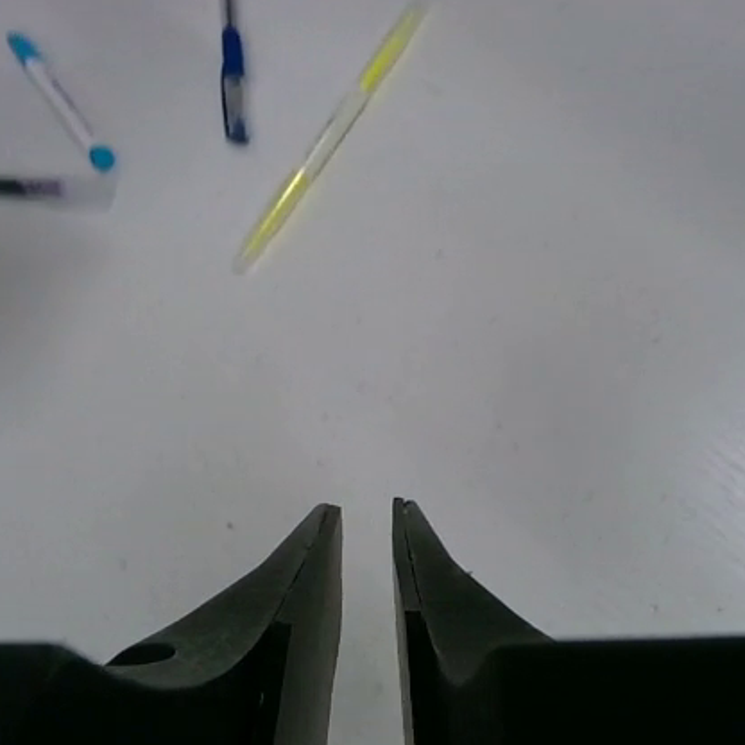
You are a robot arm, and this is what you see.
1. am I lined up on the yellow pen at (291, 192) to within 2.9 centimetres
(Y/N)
N
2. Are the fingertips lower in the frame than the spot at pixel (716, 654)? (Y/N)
N.
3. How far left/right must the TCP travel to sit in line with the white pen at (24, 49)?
Around 20.8 centimetres to the left.
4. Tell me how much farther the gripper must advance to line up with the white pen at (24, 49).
Around 35.2 centimetres forward.
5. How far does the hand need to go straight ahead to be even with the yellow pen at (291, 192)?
21.5 centimetres more.
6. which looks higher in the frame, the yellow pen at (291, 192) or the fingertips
The yellow pen at (291, 192) is higher in the frame.
